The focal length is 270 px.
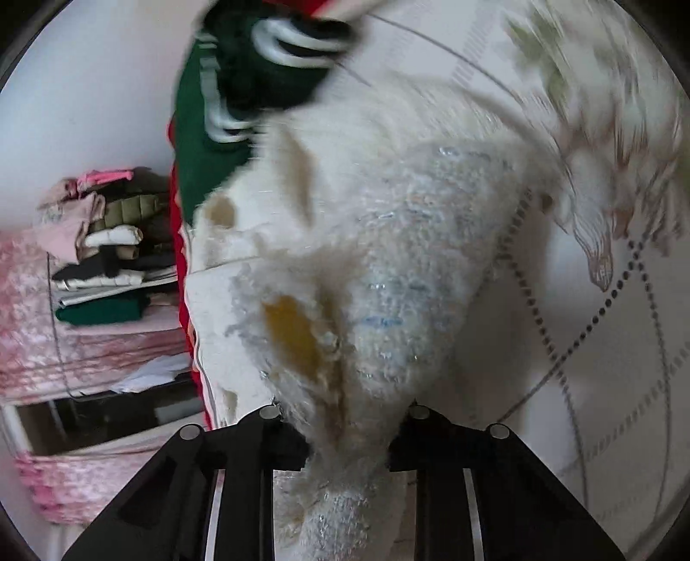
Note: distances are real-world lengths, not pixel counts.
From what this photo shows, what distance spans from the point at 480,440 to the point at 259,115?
22.5 cm

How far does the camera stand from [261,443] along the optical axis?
0.220 ft

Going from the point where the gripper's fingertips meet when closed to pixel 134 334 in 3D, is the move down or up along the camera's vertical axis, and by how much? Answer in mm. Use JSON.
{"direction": "down", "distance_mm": 229}

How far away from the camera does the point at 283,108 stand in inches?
6.10

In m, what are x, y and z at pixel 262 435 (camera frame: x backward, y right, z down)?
(-0.070, -0.024, 0.043)

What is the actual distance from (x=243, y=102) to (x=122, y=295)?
154.1 centimetres

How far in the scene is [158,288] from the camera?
1270 mm

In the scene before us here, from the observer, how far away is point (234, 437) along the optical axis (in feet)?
0.223

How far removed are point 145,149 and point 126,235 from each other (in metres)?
0.512

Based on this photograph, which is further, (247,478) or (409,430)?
(409,430)

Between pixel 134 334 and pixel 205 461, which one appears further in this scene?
pixel 134 334

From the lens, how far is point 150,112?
2.497 ft

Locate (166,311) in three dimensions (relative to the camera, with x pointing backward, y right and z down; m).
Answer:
(-1.305, -1.030, 0.106)

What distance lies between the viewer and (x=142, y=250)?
3.983 ft

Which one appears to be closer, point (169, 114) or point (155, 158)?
point (169, 114)

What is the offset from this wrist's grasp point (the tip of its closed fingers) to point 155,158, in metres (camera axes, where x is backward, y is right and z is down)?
(-1.011, -1.120, -0.846)

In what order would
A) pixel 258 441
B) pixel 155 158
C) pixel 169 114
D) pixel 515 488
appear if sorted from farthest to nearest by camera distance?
1. pixel 155 158
2. pixel 169 114
3. pixel 258 441
4. pixel 515 488

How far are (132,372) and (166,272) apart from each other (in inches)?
30.43

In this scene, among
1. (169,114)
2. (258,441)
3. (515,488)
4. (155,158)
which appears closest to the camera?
(515,488)

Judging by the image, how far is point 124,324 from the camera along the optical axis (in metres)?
1.160

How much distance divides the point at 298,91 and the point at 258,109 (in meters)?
0.034

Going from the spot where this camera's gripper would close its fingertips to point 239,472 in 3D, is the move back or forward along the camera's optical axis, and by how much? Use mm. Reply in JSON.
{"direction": "back", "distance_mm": 74}

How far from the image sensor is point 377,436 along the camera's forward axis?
77 mm

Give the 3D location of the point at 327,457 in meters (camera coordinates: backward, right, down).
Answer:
(-0.073, -0.005, 0.053)

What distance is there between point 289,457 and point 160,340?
1.848 meters

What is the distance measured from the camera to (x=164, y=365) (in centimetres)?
145.0

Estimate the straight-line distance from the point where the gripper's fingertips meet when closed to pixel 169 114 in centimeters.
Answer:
139.8
